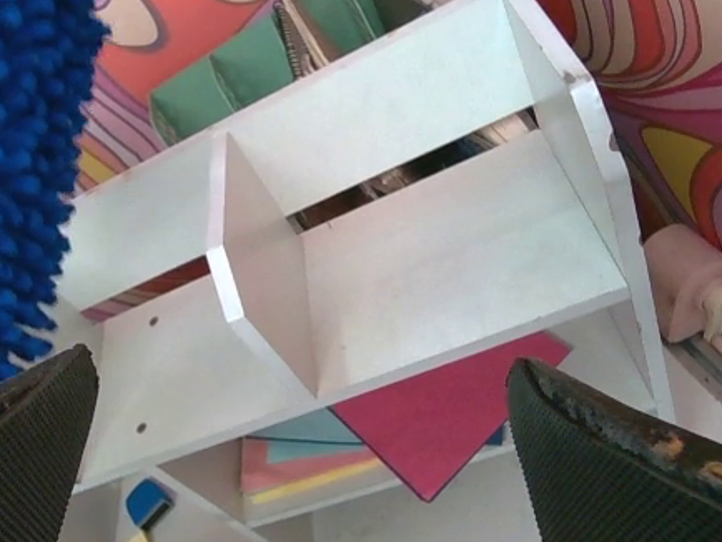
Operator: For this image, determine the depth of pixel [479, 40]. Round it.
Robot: About 0.39 m
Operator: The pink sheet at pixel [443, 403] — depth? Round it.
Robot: About 0.49 m
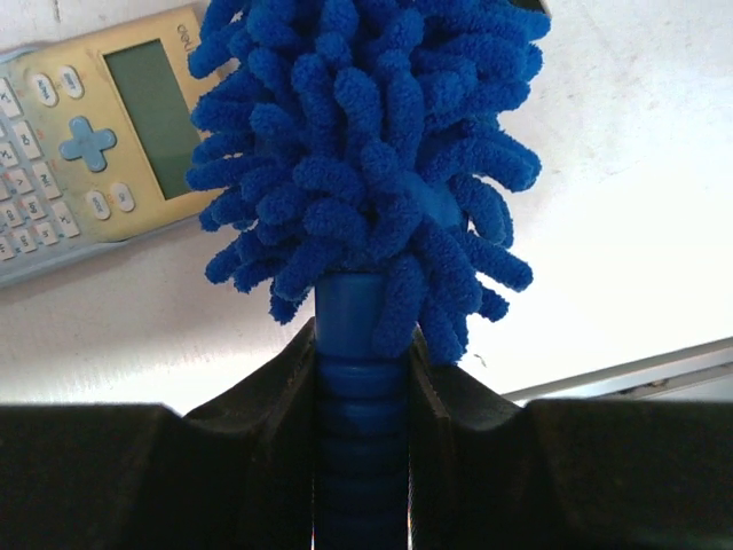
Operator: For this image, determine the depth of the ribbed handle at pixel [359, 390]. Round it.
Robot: About 0.10 m
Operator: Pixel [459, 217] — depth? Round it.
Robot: About 0.11 m
